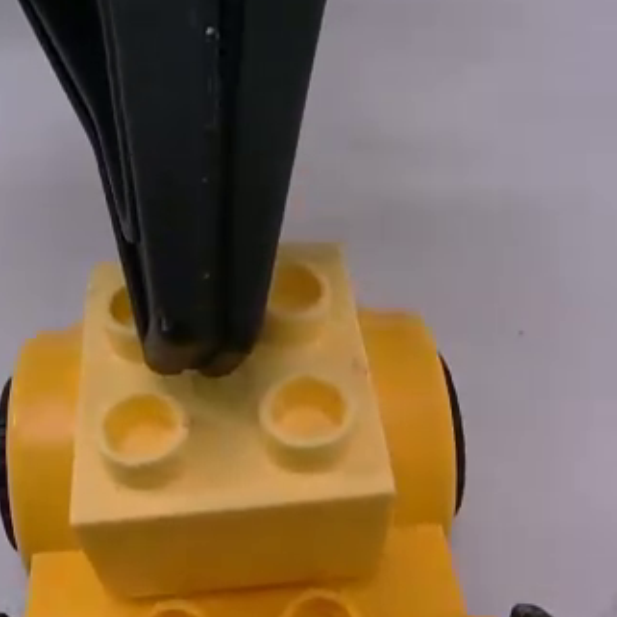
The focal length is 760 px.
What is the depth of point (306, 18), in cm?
6.5
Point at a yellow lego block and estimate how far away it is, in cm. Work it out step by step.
Pixel: (245, 479)
Edges: (76, 437), (376, 405)
Span in the image = √((376 − 76)² + (437 − 405)²) = 302 px
Actual span ≈ 3.2 cm
Distance = focal length × actual span / span in the image = 760 × 3.2 / 302 = 8.1 cm
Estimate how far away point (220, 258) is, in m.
0.07
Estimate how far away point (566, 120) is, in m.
0.19
